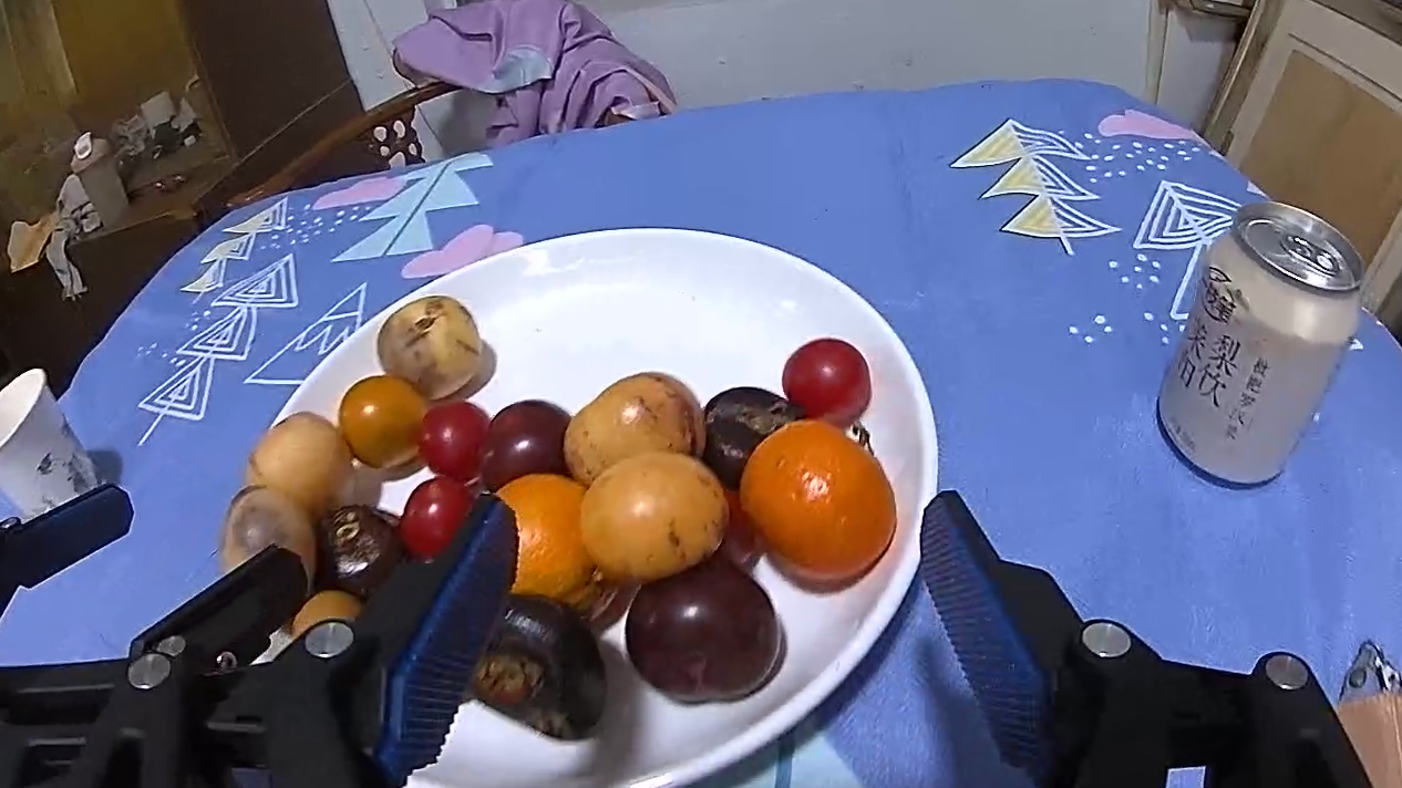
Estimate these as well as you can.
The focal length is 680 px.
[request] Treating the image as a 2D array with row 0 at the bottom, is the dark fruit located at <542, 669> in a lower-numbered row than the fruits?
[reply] yes
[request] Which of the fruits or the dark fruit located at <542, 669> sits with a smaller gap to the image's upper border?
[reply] the fruits
